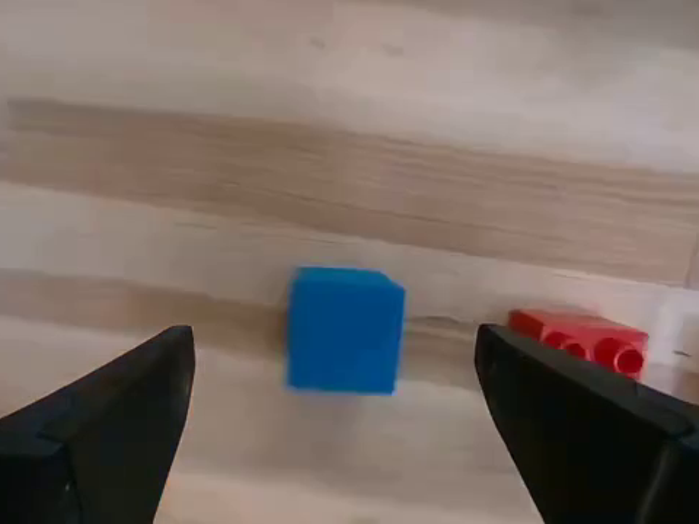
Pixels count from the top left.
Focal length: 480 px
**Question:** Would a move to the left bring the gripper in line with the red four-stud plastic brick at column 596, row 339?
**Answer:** no

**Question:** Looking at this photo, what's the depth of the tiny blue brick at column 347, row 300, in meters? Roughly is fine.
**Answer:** 0.13

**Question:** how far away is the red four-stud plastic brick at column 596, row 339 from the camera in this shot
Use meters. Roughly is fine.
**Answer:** 0.14

